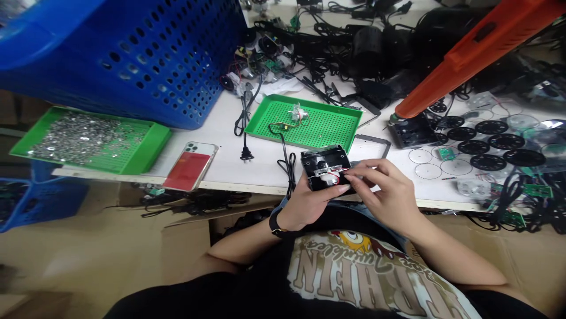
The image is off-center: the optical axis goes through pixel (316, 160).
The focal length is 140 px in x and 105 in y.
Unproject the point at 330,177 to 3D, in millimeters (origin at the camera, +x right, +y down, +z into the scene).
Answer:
(22, 35, 225)

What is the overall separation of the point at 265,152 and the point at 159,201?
655mm

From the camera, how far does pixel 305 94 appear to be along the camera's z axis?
39.3cm

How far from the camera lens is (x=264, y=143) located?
0.35m

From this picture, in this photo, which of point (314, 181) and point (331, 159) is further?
point (331, 159)

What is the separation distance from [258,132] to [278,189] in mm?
187

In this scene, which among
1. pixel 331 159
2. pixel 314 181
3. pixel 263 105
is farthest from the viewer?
pixel 263 105

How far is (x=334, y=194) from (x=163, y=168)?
40.7 centimetres

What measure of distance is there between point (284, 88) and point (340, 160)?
310mm

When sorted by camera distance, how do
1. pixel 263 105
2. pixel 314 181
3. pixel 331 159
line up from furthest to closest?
pixel 263 105 > pixel 331 159 > pixel 314 181

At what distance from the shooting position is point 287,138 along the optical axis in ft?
1.12

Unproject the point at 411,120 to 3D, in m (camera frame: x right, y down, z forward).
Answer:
(0.230, -0.129, 0.343)

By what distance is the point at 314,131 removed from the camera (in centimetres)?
34.8

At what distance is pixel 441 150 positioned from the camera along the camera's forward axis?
332mm

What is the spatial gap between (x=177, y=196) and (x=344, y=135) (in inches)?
29.56

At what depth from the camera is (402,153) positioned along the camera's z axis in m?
0.34

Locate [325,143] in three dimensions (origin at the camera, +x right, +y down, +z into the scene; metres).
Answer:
(0.024, -0.057, 0.341)

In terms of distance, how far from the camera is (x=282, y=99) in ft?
1.20

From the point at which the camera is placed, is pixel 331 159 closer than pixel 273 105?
Yes

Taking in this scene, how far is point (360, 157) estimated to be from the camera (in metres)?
0.34

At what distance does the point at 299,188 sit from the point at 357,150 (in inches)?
7.87

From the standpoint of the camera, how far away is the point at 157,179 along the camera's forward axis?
0.33 m

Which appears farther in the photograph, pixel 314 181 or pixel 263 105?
pixel 263 105
